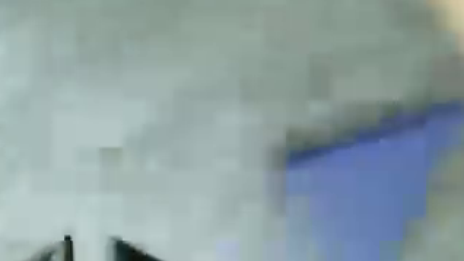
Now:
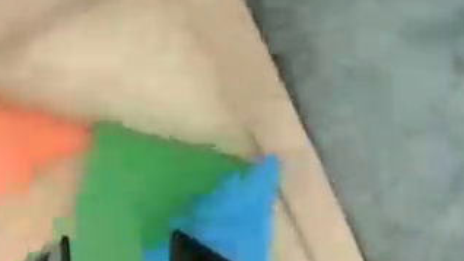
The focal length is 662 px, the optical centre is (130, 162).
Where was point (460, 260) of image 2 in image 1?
out of view
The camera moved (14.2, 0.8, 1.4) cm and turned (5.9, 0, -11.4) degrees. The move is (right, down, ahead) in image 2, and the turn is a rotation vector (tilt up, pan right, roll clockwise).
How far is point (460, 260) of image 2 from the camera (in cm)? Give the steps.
Same point in image 1: out of view, so can't triangulate
Depth ≈ 15.2 cm
